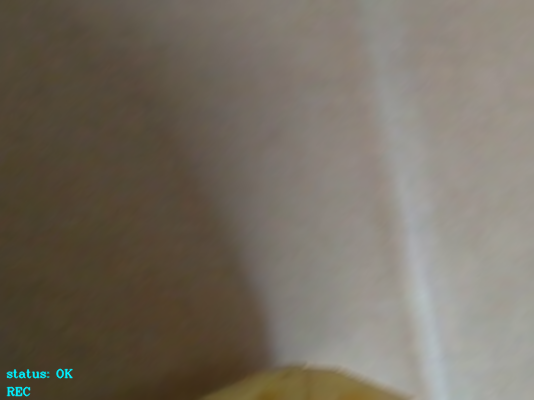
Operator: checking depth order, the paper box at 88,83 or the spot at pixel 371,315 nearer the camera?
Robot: paper box at 88,83
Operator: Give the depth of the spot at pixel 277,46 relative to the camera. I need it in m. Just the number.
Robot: 0.092
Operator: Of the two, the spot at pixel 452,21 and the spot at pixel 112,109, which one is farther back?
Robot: spot at pixel 452,21
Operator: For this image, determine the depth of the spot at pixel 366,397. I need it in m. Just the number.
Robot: 0.083
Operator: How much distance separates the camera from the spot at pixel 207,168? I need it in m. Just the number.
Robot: 0.090
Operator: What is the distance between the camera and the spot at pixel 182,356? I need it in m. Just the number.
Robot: 0.095
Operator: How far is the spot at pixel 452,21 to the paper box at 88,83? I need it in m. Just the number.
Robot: 0.062
